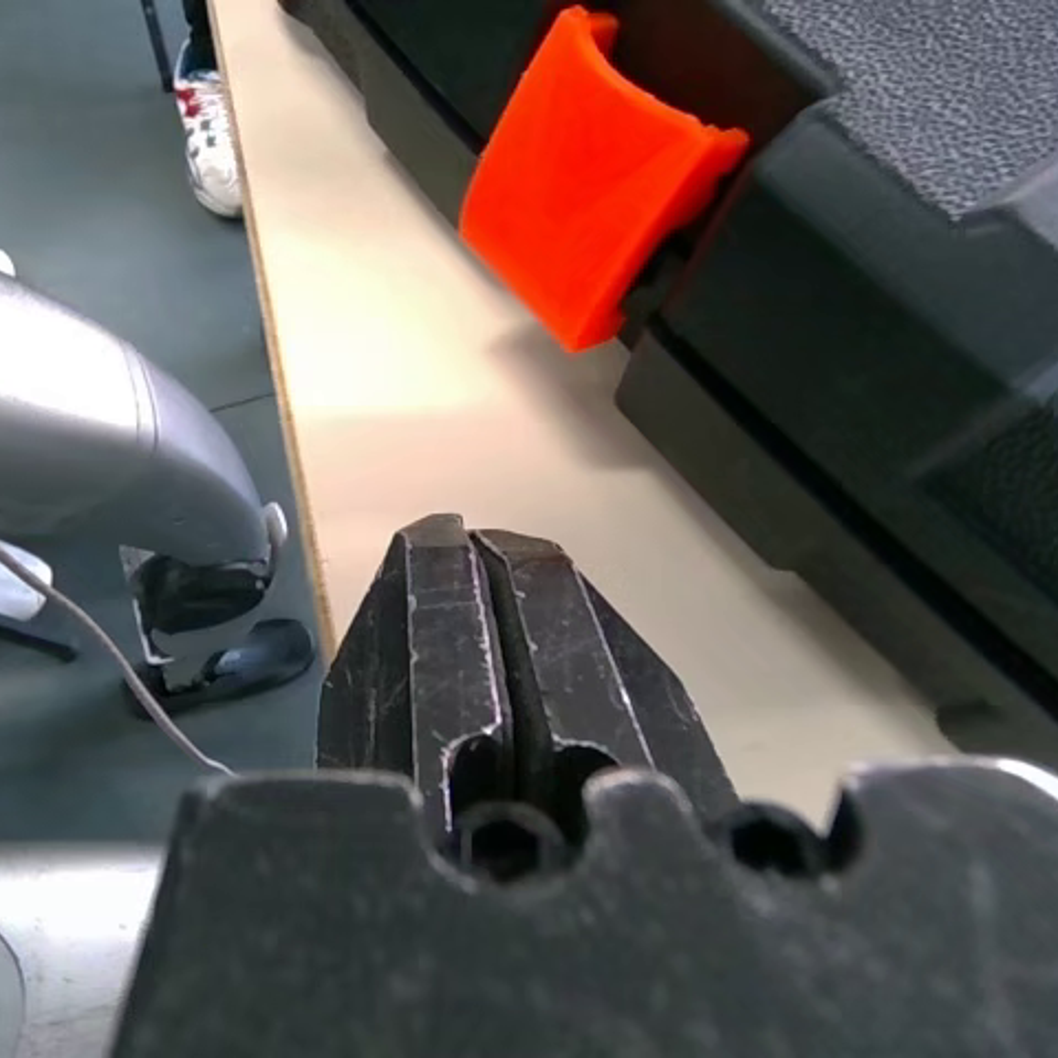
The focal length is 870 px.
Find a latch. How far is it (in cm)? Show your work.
Position in the image: (596, 179)
Opposite edges: (507, 287), (646, 91)
Size in the image = sqrt((646 - 507)^2 + (287 - 91)^2) = 240 px
Real size ≈ 3.5 cm
Depth = focal length * real size / size in the image = 870 * 3.5 / 240 = 12.7 cm
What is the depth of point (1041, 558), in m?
0.103
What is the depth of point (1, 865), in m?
0.261
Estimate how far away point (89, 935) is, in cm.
25.1
